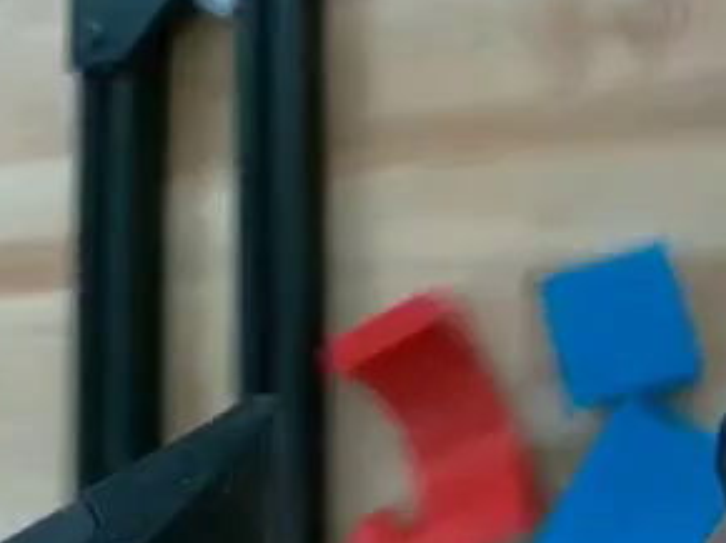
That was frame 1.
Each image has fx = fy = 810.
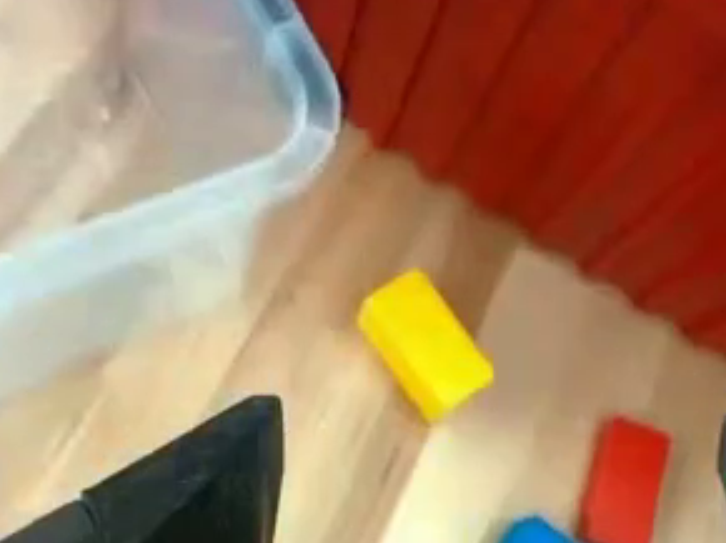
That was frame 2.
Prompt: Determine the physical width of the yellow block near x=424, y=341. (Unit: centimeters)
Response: 4.0cm

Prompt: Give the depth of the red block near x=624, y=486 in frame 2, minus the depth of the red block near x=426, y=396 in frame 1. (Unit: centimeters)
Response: 16.1cm

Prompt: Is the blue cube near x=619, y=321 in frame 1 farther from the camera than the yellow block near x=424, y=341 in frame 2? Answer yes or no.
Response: no

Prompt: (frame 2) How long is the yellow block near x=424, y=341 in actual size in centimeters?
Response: 6.2cm

